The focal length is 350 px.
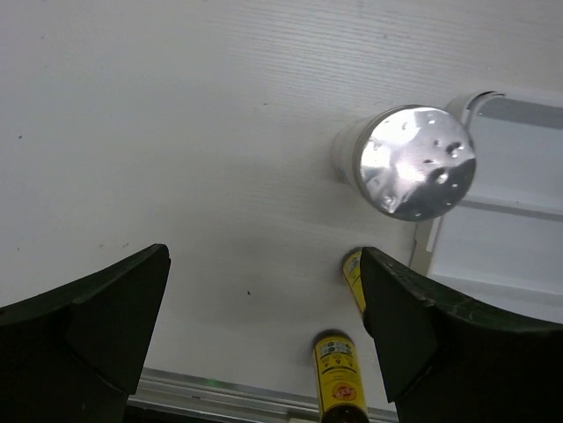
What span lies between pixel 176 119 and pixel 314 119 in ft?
0.418

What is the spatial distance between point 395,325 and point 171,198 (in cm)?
27.3

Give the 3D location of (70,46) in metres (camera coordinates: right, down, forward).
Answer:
(-0.187, -0.154, 0.313)

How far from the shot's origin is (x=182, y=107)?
317 millimetres

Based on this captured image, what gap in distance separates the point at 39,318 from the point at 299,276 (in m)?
0.284

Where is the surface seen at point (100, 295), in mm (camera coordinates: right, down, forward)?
(-48, 22, 94)

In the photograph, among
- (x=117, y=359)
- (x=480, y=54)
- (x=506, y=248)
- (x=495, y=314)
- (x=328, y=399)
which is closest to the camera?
(x=495, y=314)

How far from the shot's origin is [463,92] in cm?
29.6

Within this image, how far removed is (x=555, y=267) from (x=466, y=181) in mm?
232

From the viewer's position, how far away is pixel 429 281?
3.98 inches

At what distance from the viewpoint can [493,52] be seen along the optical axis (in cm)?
28.8

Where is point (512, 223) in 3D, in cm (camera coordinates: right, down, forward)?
(21.6, 0.8, 31.0)

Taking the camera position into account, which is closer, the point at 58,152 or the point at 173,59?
the point at 173,59

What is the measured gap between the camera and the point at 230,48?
30.3 centimetres

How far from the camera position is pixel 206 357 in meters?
0.372

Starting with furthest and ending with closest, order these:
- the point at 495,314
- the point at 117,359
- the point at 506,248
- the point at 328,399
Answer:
the point at 506,248 > the point at 328,399 > the point at 117,359 > the point at 495,314

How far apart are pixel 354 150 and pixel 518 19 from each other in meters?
0.227

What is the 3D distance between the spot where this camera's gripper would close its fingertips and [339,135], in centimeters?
18.2

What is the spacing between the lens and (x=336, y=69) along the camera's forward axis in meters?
0.300

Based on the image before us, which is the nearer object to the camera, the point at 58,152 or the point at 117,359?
the point at 117,359

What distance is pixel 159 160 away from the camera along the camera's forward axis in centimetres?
32.9

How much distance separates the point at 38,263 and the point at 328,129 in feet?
1.083

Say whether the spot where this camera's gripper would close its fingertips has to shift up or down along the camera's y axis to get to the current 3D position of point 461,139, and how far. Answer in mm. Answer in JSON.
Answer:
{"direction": "up", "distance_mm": 53}

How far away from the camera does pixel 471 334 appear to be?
0.064 m

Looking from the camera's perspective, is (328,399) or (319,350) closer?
(328,399)

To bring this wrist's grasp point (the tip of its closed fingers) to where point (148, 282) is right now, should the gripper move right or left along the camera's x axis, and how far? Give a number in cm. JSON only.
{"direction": "left", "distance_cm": 4.2}

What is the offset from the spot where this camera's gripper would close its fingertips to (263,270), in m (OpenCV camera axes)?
(-0.006, 0.038, 0.195)
